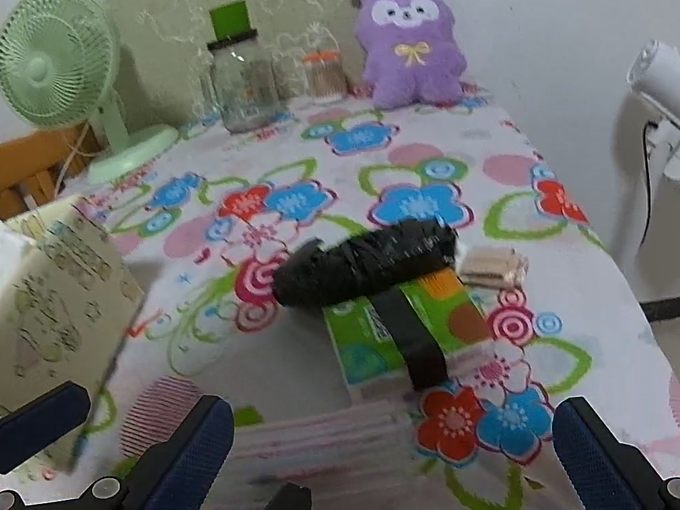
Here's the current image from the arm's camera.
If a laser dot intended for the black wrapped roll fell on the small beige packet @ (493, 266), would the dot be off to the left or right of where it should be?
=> right
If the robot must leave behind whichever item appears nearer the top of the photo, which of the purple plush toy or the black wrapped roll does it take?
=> the black wrapped roll
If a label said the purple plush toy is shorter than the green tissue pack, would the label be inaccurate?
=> yes
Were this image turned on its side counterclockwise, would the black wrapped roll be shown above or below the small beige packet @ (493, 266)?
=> below
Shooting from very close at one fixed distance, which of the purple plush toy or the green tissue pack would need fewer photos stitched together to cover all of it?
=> the green tissue pack
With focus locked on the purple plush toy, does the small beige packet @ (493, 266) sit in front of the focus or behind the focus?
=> in front of the focus
